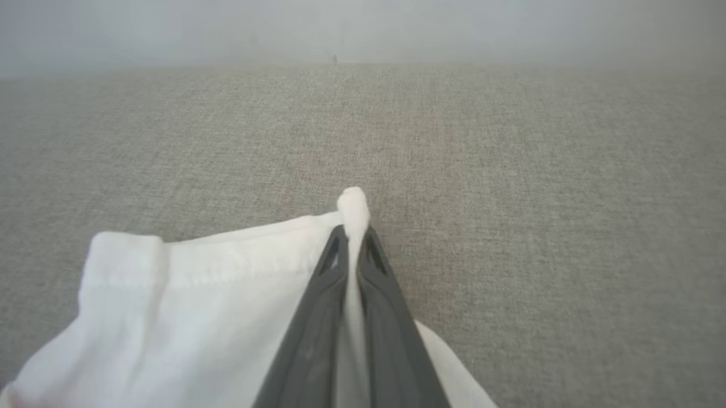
depth of the spot at pixel 122,48
Use a full sentence. The camera depth at the spot at pixel 122,48 is 27.3 cm.
Pick the farther one: the spot at pixel 673,207 or the spot at pixel 542,16. Use a full sentence. Looking at the spot at pixel 673,207 and the spot at pixel 542,16, the one further back is the spot at pixel 542,16.
Give me the depth of the spot at pixel 654,30. Use a full sentence. The camera sees the spot at pixel 654,30 at a depth of 22.9 cm.
dist the spot at pixel 538,25 to the spot at pixel 542,16? Use a full sentence. Going straight from the spot at pixel 538,25 to the spot at pixel 542,16 covers 0.7 cm.
Distance from the spot at pixel 295,32 to the spot at pixel 122,48? Use a full sentence. In the real scene, the spot at pixel 122,48 and the spot at pixel 295,32 are separated by 18.5 cm, point to point.
Say the depth of the spot at pixel 538,25. Use a full sentence. The spot at pixel 538,25 is at a depth of 23.8 cm.
I'd like to know the distance between the spot at pixel 673,207 and the spot at pixel 654,30. Use a full sentence. The vector from the spot at pixel 673,207 to the spot at pixel 654,30 has a length of 22.1 cm.
From where this photo was taken, how far away is the spot at pixel 295,32? Use a full sentence. The camera sees the spot at pixel 295,32 at a depth of 25.7 cm.
